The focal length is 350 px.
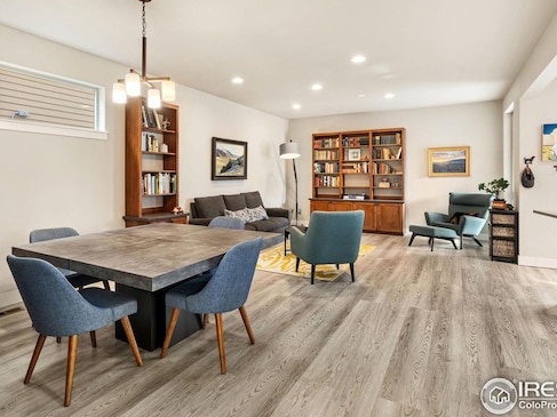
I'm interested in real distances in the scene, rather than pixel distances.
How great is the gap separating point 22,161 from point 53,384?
223 centimetres

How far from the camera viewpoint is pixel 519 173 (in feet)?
16.1

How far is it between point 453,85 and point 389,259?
2.83 m

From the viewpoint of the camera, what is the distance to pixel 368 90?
18.8ft

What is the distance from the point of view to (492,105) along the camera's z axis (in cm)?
669

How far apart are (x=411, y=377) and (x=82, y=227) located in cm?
347

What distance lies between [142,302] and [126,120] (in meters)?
2.66

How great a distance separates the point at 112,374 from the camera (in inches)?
83.1

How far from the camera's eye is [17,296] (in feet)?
10.7

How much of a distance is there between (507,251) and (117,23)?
550 centimetres

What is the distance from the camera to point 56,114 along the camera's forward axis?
357 cm

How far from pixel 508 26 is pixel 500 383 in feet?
10.1

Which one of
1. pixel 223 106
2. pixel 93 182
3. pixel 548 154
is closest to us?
pixel 93 182

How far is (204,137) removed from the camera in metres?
5.70

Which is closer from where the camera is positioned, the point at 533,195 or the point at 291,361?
the point at 291,361

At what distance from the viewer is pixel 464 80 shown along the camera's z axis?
5.19 metres

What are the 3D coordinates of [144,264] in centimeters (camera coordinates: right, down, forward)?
(-75, 31, 192)

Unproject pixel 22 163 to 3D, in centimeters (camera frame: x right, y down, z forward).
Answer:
(-247, -43, 320)

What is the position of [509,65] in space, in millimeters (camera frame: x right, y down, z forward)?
(2868, -1798, 4520)

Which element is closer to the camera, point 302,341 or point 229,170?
point 302,341

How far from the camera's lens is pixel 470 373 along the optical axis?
2.26 m

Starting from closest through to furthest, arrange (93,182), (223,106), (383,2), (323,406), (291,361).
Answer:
1. (323,406)
2. (291,361)
3. (383,2)
4. (93,182)
5. (223,106)

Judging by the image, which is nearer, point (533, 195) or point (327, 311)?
point (327, 311)
